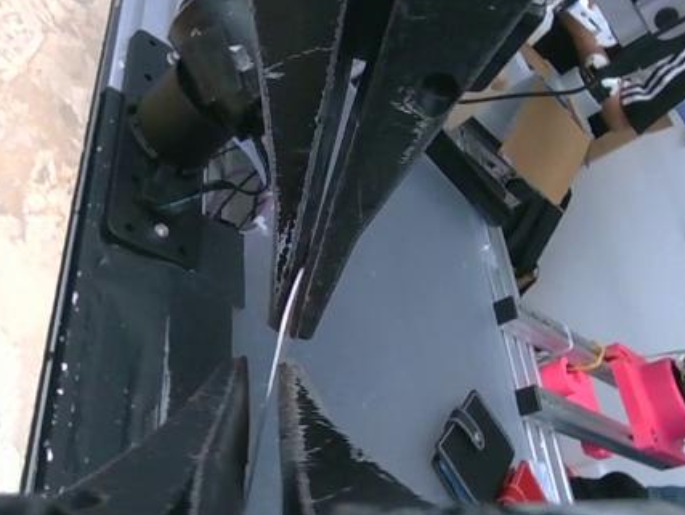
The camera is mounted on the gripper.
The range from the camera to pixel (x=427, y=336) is 61.3 cm.
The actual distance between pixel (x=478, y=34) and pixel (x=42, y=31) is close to 40.5 cm.
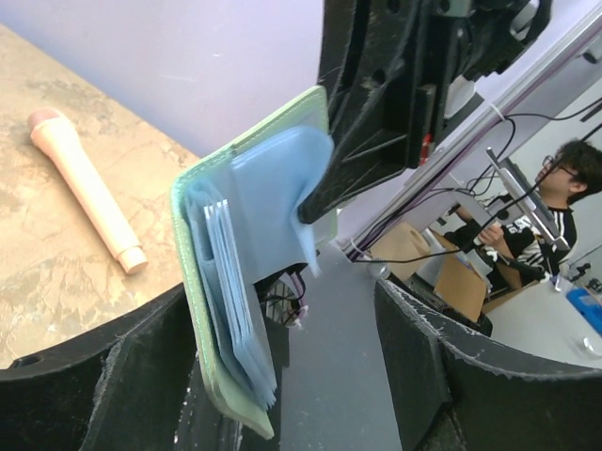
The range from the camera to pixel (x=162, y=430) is 10.4 cm.
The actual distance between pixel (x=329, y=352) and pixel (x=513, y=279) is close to 128.7 cm.
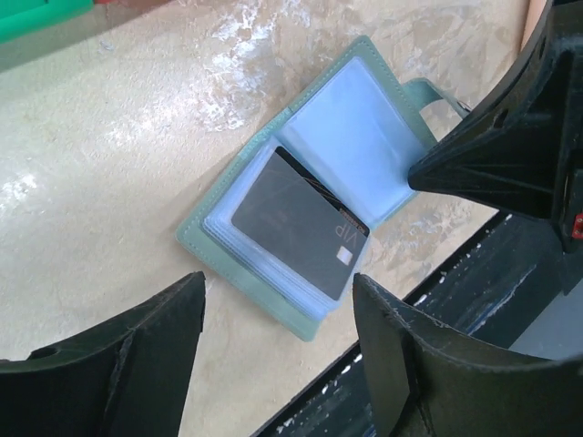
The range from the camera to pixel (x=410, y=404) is 7.5 cm.
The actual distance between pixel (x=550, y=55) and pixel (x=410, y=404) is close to 11.8 cm.
